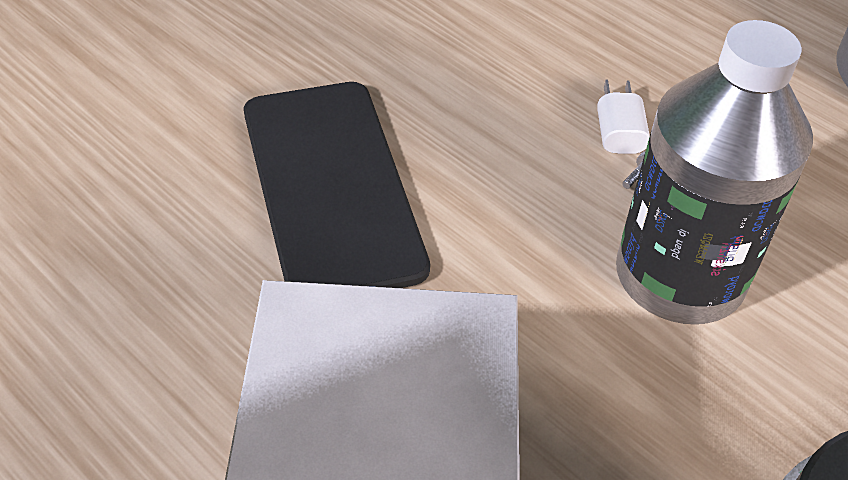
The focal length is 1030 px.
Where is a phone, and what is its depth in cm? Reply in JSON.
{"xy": [334, 189], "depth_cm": 54.9}
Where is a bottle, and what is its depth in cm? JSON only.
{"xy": [716, 179], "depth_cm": 43.4}
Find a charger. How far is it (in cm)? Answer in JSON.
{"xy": [622, 121], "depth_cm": 57.6}
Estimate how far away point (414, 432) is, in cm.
36.9
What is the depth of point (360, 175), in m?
0.56
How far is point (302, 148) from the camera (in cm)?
56.8
